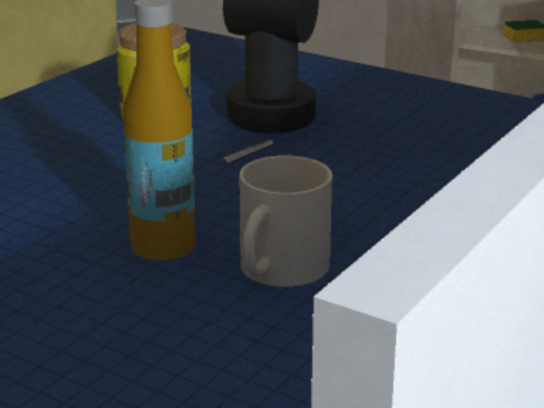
What distance separates the mug at (x=284, y=221) from the camera? Give it in m. Leave out the unit. Answer: 0.907
Quick one: depth of point (x=317, y=233)? Give it in m. Leave out the unit. Answer: 0.924
Taking the bottle at (x=158, y=142) as the closer one, how much farther is point (x=516, y=103)? Give it in m. Leave out the unit. Answer: 0.415
Guess how far point (x=409, y=179) is from the lens. Give it in m. Leave out the unit. Answer: 1.134
Depth ordering question: point (x=310, y=118) in front of point (x=111, y=47) relative to the camera? Answer: yes
Does point (x=74, y=202) lie farther from the camera than point (x=308, y=213)? Answer: yes
How much distance lies between the bottle at (x=158, y=142) and the mug at (x=284, y=221), point to point? Give it in m. Leave out the unit. Answer: 0.129
